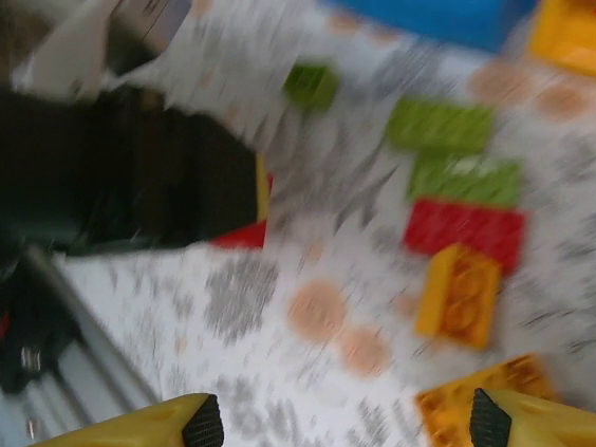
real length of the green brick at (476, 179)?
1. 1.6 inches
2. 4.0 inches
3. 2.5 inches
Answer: 3
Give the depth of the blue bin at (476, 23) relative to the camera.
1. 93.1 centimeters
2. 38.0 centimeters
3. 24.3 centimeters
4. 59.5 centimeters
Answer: 3
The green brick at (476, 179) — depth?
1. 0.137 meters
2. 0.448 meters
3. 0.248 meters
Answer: 3
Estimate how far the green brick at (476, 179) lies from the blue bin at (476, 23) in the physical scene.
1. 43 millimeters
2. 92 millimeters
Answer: 2
